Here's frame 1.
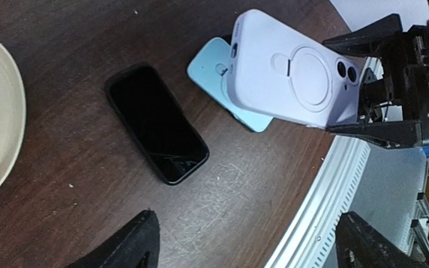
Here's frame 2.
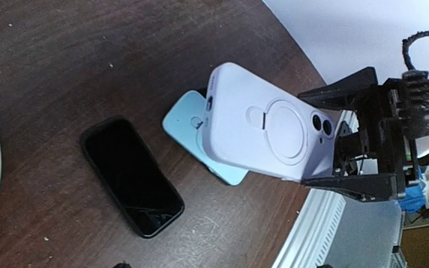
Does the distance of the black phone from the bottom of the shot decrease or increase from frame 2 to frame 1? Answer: increase
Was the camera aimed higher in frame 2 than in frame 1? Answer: yes
